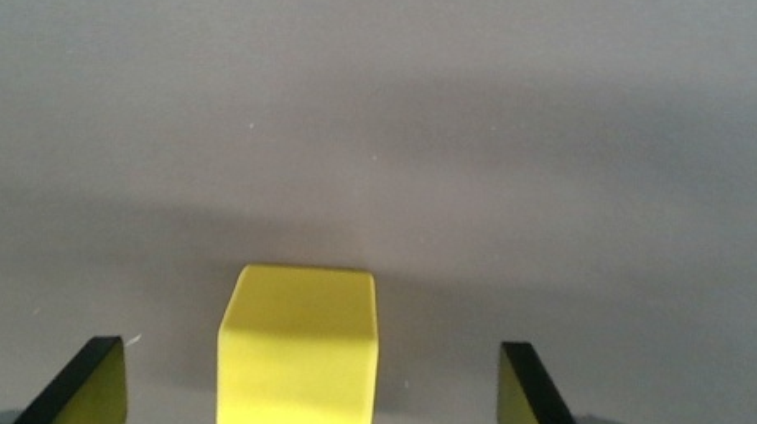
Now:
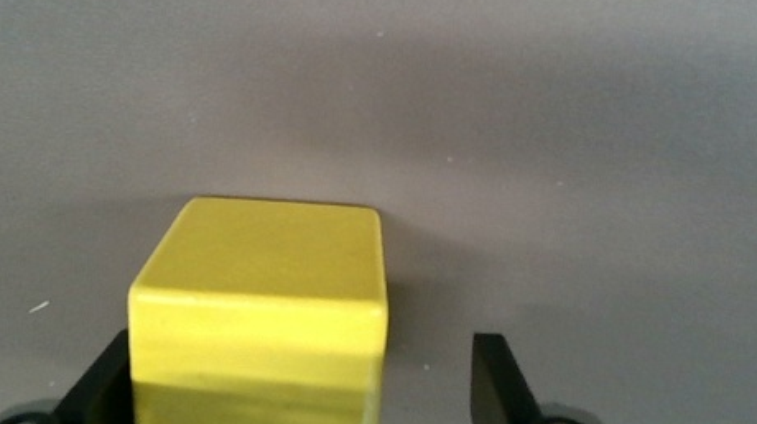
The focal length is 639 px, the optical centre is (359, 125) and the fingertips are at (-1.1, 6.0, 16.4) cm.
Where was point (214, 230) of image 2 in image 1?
[266, 288]
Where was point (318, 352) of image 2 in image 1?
[334, 373]
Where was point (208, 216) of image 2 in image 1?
[260, 277]
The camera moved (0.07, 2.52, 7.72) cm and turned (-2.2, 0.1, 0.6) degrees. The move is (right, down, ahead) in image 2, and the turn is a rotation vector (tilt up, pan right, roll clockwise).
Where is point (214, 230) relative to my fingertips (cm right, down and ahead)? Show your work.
In image 1: (266, 288)
Lens distortion: small
Corrected for the turn = (266, 288) rotated by (2.2, -0.1, -0.6) degrees = (267, 263)
Shift in x = 267 - 214 = 53 px
Pixels from centre = 267 - 359 = -92 px
Depth = (focal length * move right - pixels from centre * move ahead) / shift = (639 * 0.07 - (-92) * 7.72) / 53 = (44.73 - (-710.24)) / 53 = 754.97 / 53 = 14.2 cm
Right of the camera = (x - centre x) * depth / focal length = (214 - 359) * 14.2 / 639 = -3.2 cm
Down from the camera = (y - centre y) * depth / focal length = (230 - 125) * 14.2 / 639 = 2.3 cm
Offset = (right, down, depth) - fingertips = (-3.2, 2.3, 14.2) - (-1.1, 6.0, 16.4) = (-2.1, -3.7, -2.2) cm
Between the fingers? no
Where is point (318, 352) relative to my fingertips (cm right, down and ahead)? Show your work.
In image 1: (334, 373)
Lens distortion: small
Corrected for the turn = (334, 373) rotated by (2.2, -0.1, -0.6) degrees = (336, 345)
Shift in x = 336 - 318 = 18 px
Pixels from centre = 336 - 359 = -23 px
Depth = (focal length * move right - pixels from centre * move ahead) / shift = (639 * 0.07 - (-23) * 7.72) / 18 = (44.73 - (-177.56)) / 18 = 222.29 / 18 = 12.3 cm
Right of the camera = (x - centre x) * depth / focal length = (318 - 359) * 12.3 / 639 = -0.8 cm
Down from the camera = (y - centre y) * depth / focal length = (352 - 125) * 12.3 / 639 = 4.4 cm
Offset = (right, down, depth) - fingertips = (-0.8, 4.4, 12.3) - (-1.1, 6.0, 16.4) = (0.3, -1.6, -4.1) cm
Between the fingers? no
